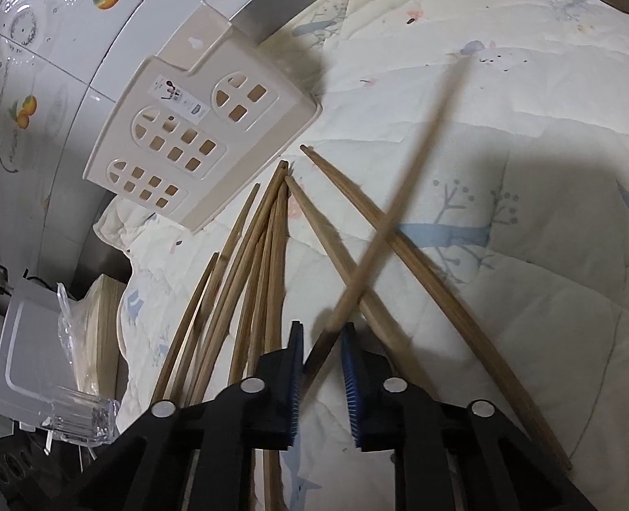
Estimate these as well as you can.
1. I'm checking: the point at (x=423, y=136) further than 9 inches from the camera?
no
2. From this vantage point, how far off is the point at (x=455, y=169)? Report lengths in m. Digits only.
0.12
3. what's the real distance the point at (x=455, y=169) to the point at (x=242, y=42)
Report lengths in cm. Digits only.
17
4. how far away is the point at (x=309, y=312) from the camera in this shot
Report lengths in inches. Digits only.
6
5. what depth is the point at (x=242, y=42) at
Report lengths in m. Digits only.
0.17
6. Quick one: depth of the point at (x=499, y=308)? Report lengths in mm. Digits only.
87
